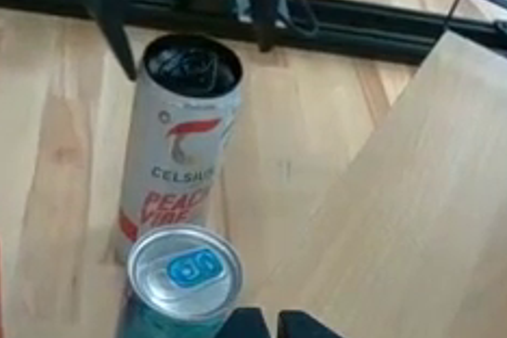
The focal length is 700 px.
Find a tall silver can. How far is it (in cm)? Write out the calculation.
Pixel: (187, 102)
Endpoints: (129, 143), (221, 158)
Size in the image = √((221 − 129)² + (158 − 143)²) = 93 px
Physical size ≈ 5.2 cm
Depth = focal length × physical size ÷ size in the image = 700 × 5.2 ÷ 93 = 39.1 cm
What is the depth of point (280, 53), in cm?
67.7
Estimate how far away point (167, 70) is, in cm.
36.7
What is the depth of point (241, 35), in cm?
66.9
